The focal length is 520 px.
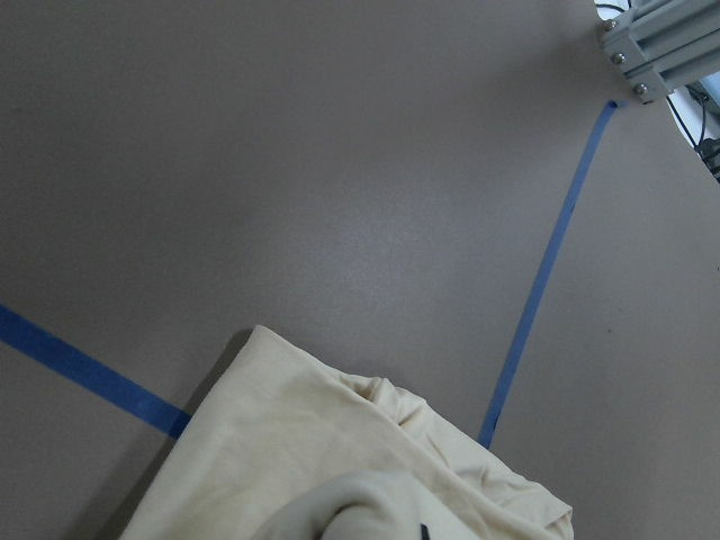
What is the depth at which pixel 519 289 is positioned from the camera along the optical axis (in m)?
0.318

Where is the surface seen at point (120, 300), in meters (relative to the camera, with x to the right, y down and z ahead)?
(-0.092, 0.011, 0.200)

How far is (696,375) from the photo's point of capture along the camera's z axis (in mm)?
412

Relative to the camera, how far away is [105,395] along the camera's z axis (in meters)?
0.194

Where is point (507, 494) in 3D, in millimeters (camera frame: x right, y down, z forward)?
(79, 118, 280)

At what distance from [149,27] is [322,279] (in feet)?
0.429

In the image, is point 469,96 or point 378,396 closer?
point 378,396

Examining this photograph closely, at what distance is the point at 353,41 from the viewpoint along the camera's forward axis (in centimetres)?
27.5

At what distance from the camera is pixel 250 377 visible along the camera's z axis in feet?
0.687

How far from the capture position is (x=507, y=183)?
12.80 inches

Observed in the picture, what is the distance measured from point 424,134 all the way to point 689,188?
284 millimetres

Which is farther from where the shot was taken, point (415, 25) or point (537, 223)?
point (537, 223)

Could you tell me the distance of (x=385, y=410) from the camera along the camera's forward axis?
0.777ft

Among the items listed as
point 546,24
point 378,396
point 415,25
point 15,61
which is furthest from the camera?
point 546,24

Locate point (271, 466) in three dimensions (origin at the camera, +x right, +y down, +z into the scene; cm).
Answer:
(-3.5, 7.6, 20.6)

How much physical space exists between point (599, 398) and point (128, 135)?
0.316 meters

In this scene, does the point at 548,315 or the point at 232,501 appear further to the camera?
the point at 548,315

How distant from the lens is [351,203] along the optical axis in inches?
10.32

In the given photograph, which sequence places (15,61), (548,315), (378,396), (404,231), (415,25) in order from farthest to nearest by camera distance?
1. (548,315)
2. (415,25)
3. (404,231)
4. (378,396)
5. (15,61)

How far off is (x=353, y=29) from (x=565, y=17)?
7.55 inches

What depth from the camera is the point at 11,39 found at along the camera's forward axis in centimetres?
19.2

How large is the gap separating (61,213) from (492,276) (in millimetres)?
221

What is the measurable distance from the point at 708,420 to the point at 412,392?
0.293 meters
